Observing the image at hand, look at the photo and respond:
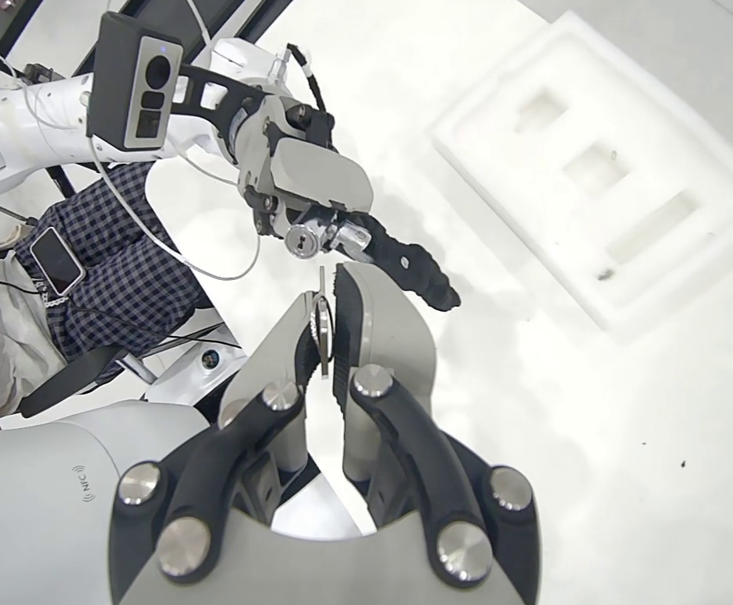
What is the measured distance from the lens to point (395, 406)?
0.081 m

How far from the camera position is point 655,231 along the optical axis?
1.297 ft

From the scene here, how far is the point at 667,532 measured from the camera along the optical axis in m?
0.404

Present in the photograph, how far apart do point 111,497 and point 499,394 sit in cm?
43.7

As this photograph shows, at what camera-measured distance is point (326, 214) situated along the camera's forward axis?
7.97 inches

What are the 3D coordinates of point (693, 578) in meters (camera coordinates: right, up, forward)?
(0.356, -0.300, 0.393)

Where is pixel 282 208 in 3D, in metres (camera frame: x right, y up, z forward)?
(-0.053, 0.059, 0.227)

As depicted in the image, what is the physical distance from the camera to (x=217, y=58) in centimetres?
32.3

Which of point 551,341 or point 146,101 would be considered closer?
point 146,101

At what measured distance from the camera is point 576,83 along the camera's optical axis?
1.378ft

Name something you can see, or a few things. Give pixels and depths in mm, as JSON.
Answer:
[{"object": "keyhole", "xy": [298, 242], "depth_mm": 200}]

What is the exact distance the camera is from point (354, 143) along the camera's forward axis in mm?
526

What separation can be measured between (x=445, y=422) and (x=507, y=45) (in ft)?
1.618

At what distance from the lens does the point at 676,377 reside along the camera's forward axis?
40.9 centimetres

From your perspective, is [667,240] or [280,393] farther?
[667,240]

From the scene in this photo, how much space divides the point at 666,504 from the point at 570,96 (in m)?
0.467

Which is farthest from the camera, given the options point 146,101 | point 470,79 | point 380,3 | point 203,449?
point 380,3

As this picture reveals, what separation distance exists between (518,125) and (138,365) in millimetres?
889
